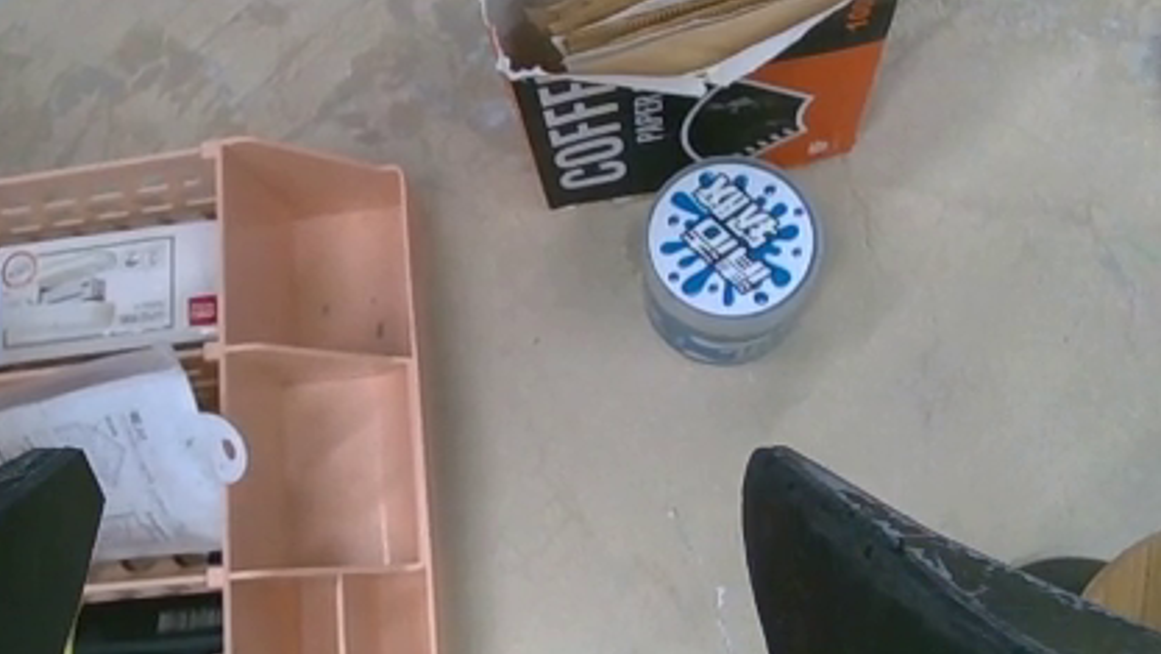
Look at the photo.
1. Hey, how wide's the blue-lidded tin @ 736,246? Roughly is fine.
~6 cm
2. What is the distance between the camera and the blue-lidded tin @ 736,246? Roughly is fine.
~39 cm
